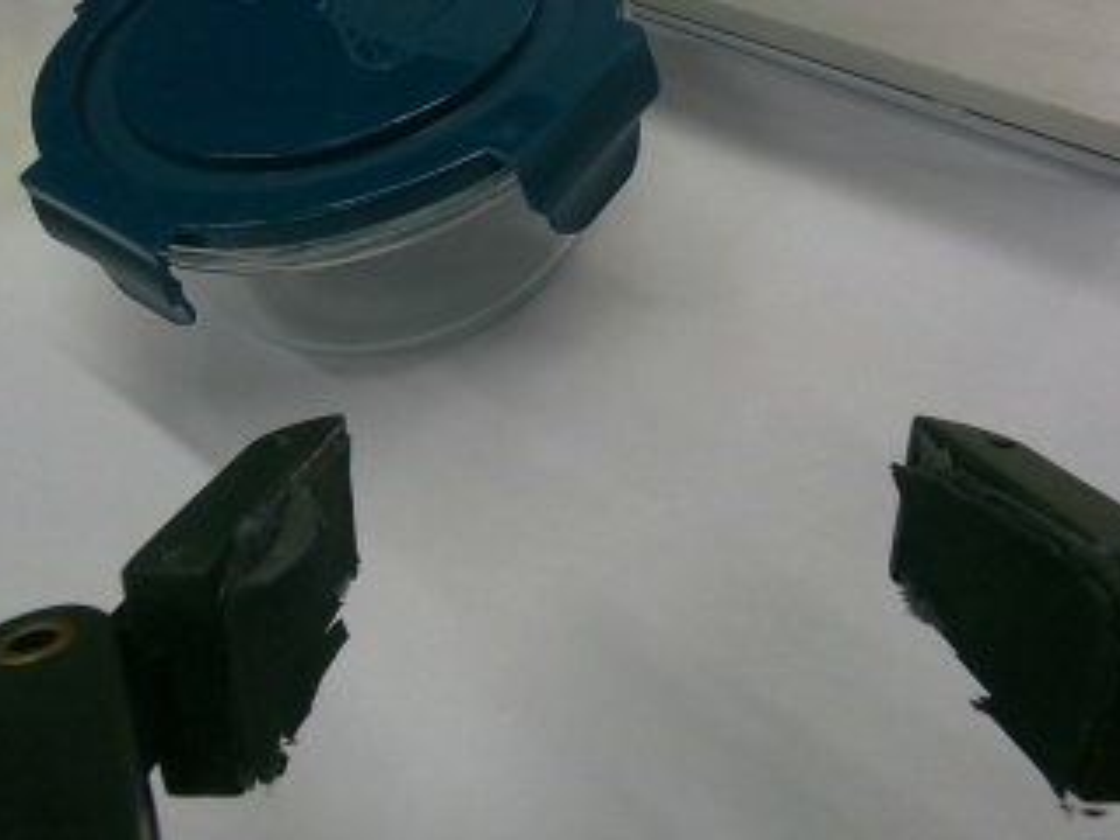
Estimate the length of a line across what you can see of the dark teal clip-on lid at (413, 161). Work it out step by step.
True size ≈ 13.6 cm
Edge pixels: (36, 161), (631, 161)
Size in the image = 631 - 36 = 595 px
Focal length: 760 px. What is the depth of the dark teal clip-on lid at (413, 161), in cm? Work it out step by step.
Distance = focal length × true size / size in the image = 760 × 13.6 / 595 = 17.4 cm
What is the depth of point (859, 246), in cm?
21.4
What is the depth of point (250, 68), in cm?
17.6
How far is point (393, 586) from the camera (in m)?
0.179
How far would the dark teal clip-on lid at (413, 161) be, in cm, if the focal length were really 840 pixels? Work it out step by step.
Distance = focal length × true size / size in the image = 840 × 13.6 / 595 = 19.2 cm
